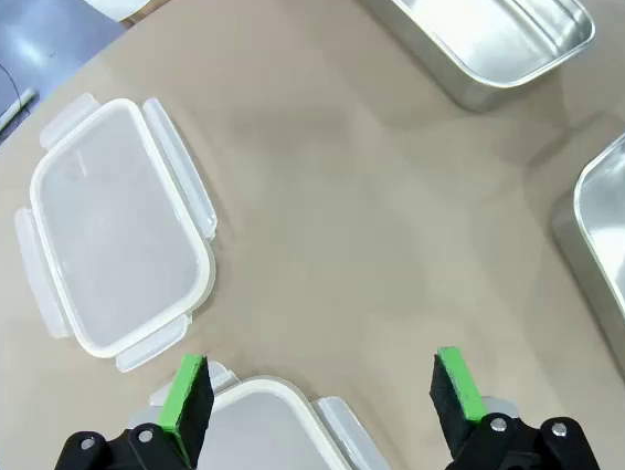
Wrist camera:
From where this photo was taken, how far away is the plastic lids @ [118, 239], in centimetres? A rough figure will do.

The plastic lids @ [118, 239] sits about 27 centimetres away.

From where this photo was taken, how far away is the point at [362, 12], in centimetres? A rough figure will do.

The point at [362, 12] sits about 28 centimetres away.

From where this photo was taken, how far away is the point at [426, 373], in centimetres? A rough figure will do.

The point at [426, 373] sits about 24 centimetres away.

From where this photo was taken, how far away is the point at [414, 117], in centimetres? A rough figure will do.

The point at [414, 117] sits about 26 centimetres away.

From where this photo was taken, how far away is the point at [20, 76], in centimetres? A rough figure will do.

The point at [20, 76] sits about 148 centimetres away.

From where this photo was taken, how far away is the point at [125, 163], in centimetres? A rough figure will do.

The point at [125, 163] sits about 28 centimetres away.

